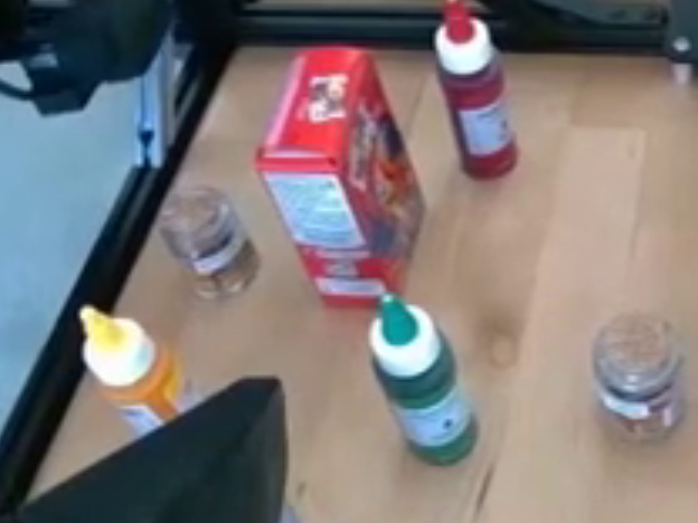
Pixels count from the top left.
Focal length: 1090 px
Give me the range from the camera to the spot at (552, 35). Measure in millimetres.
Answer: 649 millimetres
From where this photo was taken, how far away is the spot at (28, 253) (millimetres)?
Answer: 1894 millimetres
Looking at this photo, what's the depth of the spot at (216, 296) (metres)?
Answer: 0.620 metres
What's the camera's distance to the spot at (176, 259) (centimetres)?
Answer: 60.2 centimetres
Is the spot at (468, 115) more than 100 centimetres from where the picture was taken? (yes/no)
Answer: no
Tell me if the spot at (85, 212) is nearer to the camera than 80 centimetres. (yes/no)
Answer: no
